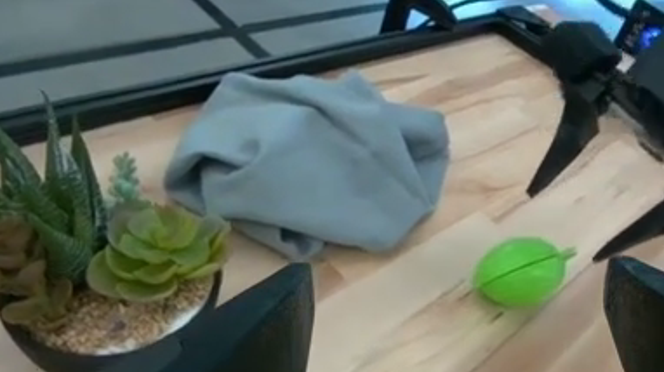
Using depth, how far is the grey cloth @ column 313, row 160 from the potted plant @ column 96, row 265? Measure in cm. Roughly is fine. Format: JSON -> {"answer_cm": 17}
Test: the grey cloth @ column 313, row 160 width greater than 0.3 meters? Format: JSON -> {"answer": false}
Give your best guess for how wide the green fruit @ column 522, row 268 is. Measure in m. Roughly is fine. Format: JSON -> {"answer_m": 0.06}
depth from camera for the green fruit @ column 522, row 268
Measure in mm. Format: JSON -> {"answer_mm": 399}
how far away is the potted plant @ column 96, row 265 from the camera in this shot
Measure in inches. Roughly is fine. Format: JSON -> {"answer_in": 10}
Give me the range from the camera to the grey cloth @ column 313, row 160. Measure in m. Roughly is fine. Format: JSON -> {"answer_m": 0.40}
